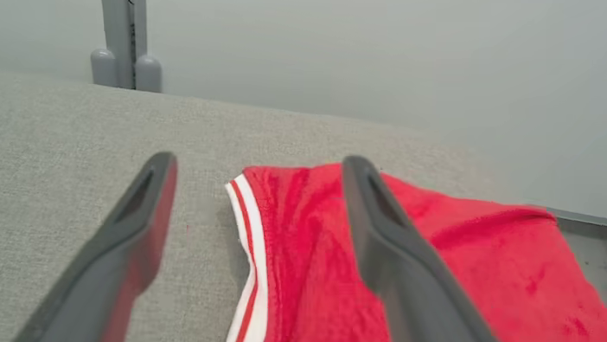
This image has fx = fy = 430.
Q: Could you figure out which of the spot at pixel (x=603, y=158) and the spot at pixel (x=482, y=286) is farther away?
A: spot at pixel (x=603, y=158)
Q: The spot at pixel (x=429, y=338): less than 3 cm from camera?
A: No
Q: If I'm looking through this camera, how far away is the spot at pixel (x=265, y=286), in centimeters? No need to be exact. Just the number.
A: 22
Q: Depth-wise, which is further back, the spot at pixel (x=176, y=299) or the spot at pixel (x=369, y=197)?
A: spot at pixel (x=176, y=299)
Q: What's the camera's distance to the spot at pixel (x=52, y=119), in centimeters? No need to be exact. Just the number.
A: 33
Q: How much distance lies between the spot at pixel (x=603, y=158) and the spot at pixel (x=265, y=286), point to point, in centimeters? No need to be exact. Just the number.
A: 78
